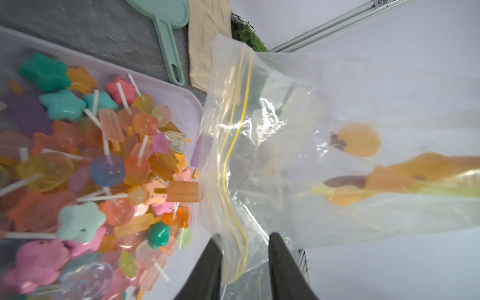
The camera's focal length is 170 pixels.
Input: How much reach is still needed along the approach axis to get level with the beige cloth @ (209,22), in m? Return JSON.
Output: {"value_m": 0.306}
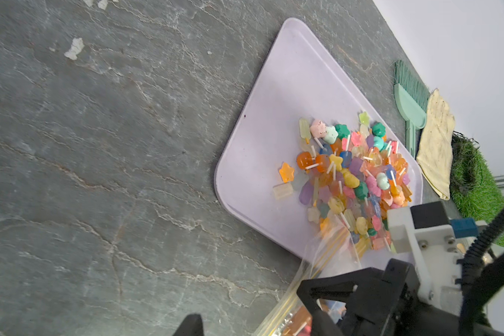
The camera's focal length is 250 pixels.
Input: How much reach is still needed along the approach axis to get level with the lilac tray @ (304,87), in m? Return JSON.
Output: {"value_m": 0.293}
